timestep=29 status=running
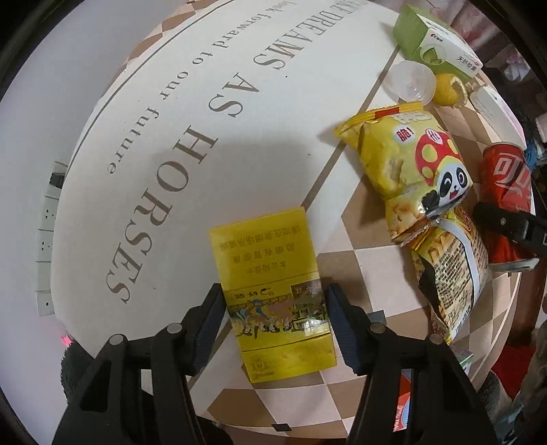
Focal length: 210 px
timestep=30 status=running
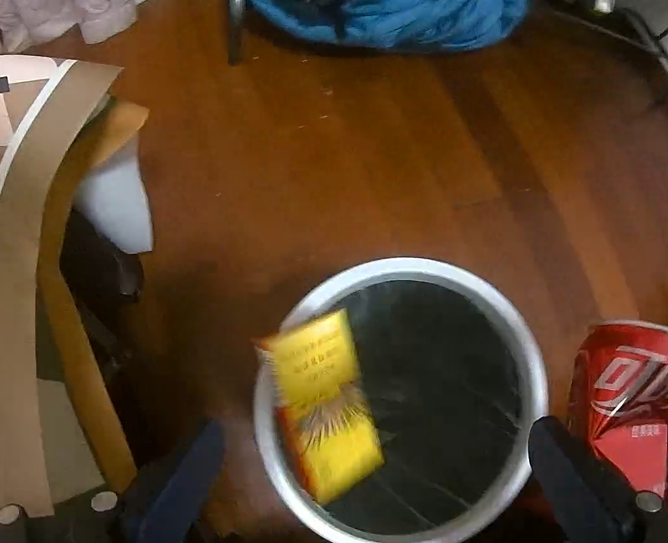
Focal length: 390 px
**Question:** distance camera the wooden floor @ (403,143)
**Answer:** Around 26.3 in.

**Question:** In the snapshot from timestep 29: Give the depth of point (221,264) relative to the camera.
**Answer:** Looks like 3.9 in.

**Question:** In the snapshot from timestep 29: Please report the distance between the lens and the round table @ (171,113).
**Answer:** 4.3 in, roughly.

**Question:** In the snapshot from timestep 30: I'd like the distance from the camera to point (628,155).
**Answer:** 31.2 in, roughly.

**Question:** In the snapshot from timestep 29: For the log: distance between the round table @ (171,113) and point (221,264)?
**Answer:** The distance is about 4.0 in.

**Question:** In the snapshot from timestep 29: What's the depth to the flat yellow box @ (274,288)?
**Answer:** It's 3.9 in away.

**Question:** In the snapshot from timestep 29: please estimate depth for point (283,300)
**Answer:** The camera is 3.9 in from point (283,300).

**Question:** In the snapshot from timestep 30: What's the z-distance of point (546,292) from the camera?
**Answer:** Estimated at 24.9 in.

